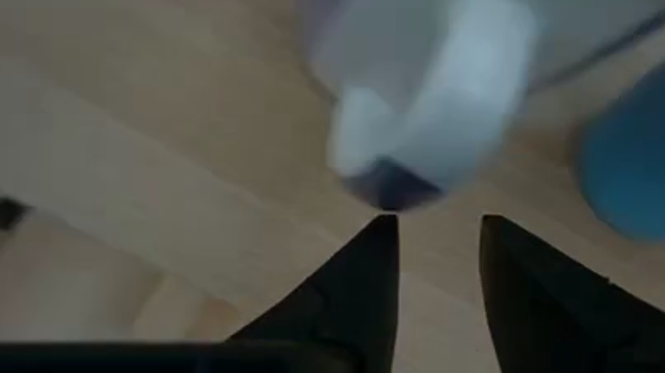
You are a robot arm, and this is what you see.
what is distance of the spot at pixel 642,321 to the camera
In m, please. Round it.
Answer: about 0.06m
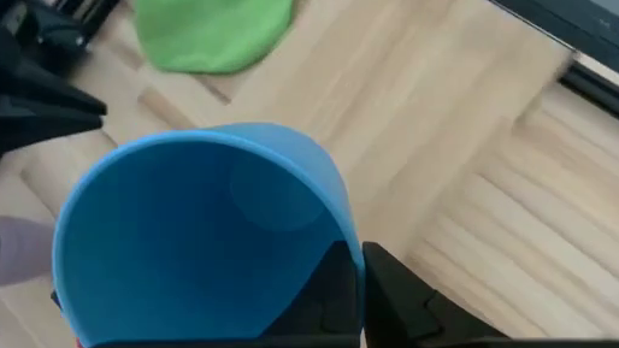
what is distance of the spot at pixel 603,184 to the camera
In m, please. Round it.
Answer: about 0.39m
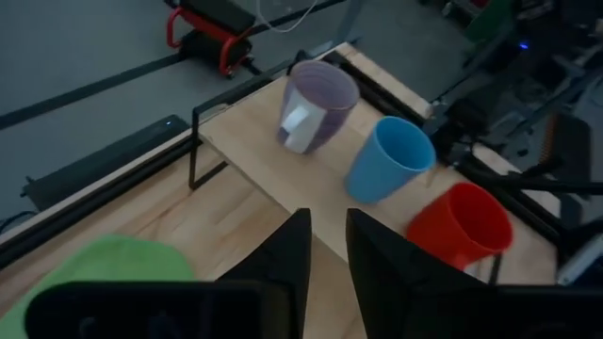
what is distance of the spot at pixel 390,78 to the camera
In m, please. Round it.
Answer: about 0.88m
